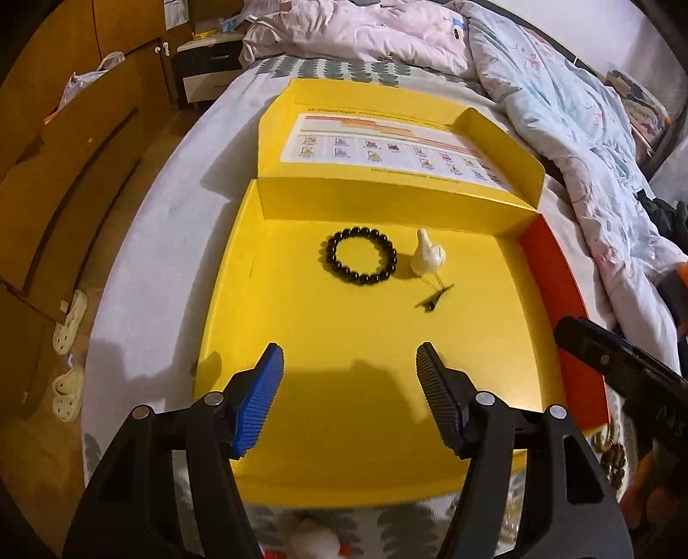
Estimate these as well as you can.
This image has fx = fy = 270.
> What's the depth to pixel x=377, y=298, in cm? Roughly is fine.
I'd say 23 cm.
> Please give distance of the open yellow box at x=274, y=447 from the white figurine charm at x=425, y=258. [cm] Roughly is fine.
It comes to 20 cm.
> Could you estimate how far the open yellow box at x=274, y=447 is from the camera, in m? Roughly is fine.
I'd say 0.16 m.
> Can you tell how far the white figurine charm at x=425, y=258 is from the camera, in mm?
It's roughly 225 mm from the lens.
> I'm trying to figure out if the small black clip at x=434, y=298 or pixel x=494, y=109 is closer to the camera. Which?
Going with the small black clip at x=434, y=298.
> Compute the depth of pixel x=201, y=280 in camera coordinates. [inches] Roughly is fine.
Maybe 9 in.
